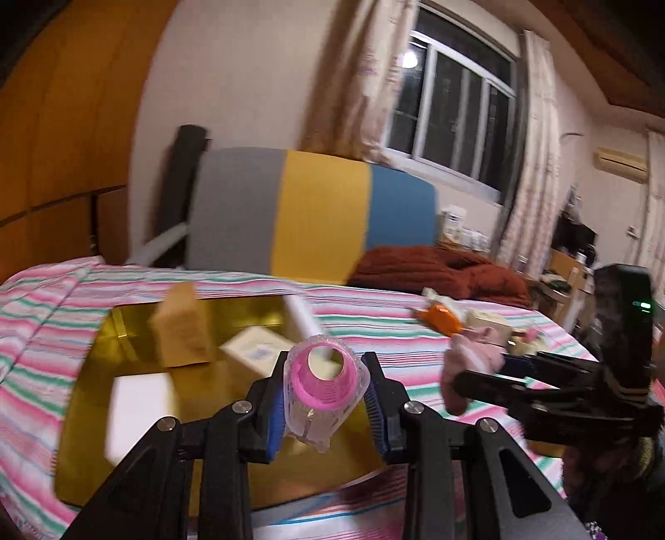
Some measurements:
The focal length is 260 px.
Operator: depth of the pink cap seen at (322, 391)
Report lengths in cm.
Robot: 11.9 cm
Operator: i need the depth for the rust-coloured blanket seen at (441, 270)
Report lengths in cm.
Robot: 59.5 cm
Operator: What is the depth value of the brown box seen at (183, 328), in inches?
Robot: 9.3 in
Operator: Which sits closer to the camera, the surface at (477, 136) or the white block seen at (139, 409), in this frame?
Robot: The white block seen at (139, 409)
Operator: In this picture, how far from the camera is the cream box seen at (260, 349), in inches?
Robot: 9.0 in
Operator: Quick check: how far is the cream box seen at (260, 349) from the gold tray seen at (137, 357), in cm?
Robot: 18.5 cm
